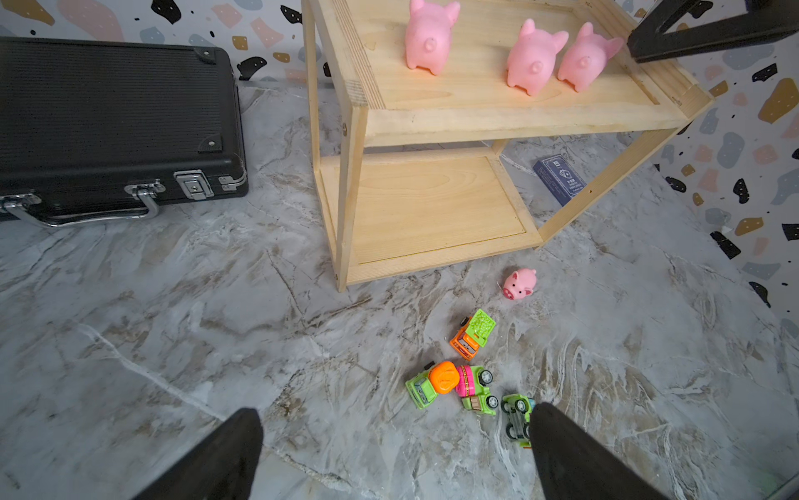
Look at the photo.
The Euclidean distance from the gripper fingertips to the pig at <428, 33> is 197mm.
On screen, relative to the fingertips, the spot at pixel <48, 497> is lower.
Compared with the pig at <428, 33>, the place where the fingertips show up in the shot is lower.
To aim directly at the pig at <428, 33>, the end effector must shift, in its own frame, up.
